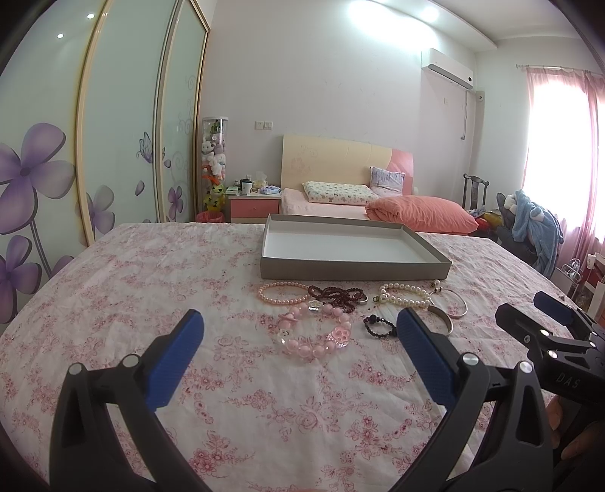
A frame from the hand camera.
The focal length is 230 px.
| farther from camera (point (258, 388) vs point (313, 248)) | point (313, 248) |
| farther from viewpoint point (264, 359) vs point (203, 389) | point (264, 359) |
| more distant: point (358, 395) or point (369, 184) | point (369, 184) |
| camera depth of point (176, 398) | 0.145 m |
